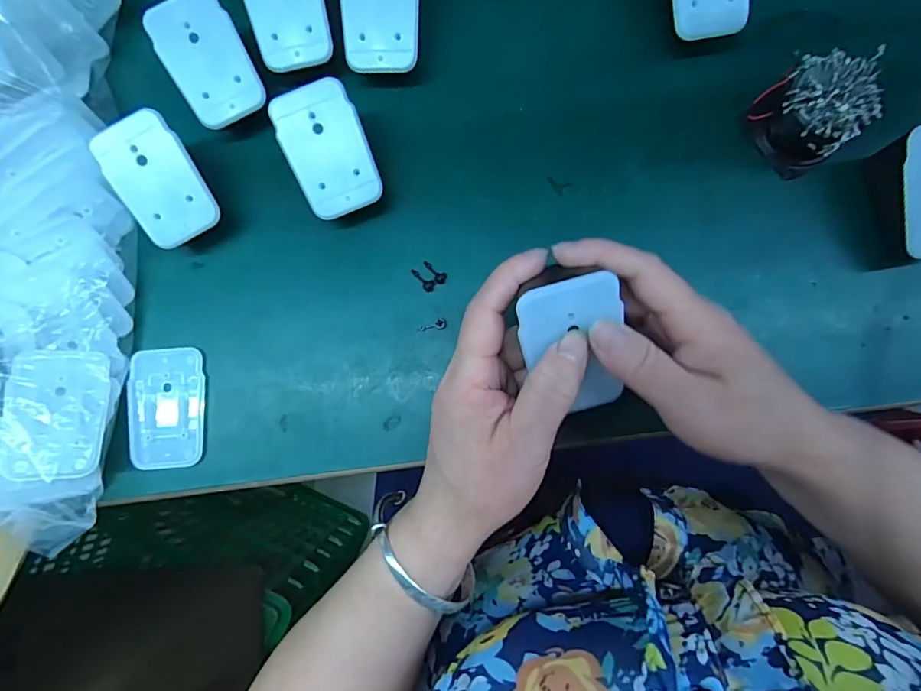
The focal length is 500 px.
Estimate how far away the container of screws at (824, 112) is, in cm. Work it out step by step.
Edge pixels: (754, 145), (885, 46)
Physical size ≈ 9.3 cm
Apparent size = √((885 - 754)² + (145 - 46)²) = 164 px
Distance from the camera = focal length · physical size / apparent size = 500 · 9.3 / 164 = 28.4 cm
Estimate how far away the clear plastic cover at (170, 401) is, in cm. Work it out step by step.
Edge pixels: (166, 348), (166, 469)
Physical size ≈ 7.2 cm
Apparent size = 469 - 348 = 121 px
Distance from the camera = focal length · physical size / apparent size = 500 · 7.2 / 121 = 29.8 cm
